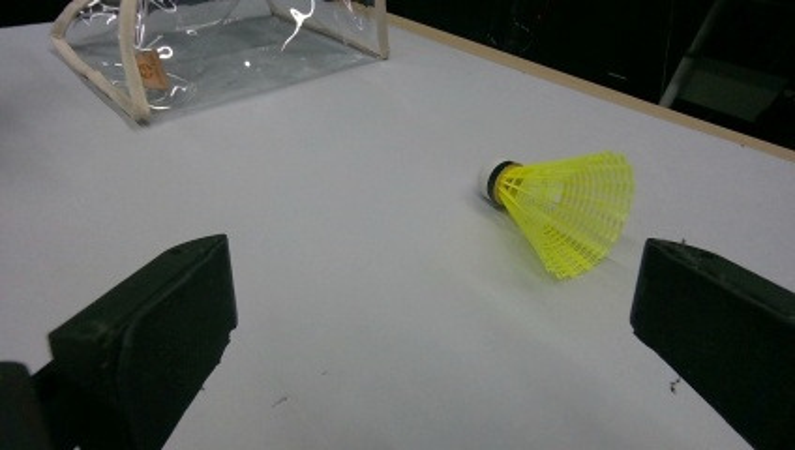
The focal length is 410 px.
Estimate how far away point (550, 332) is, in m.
0.183
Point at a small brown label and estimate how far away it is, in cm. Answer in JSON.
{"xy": [147, 59], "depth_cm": 30.8}
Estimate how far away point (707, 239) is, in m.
0.241
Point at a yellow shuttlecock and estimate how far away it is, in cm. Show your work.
Location: (565, 197)
Opposite edges: (555, 162), (565, 276)
Span in pixels = sqrt((565 - 555)**2 + (276 - 162)**2) = 114 px
Physical span ~ 5.9 cm
Depth = focal length * physical span / span in pixels = 410 * 5.9 / 114 = 21.2 cm
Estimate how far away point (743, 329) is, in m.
0.067
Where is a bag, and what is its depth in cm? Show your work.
Location: (175, 55)
Opposite edges: (66, 60), (372, 60)
Span in pixels = 372 - 66 = 306 px
Physical span ~ 27.8 cm
Depth = focal length * physical span / span in pixels = 410 * 27.8 / 306 = 37.2 cm
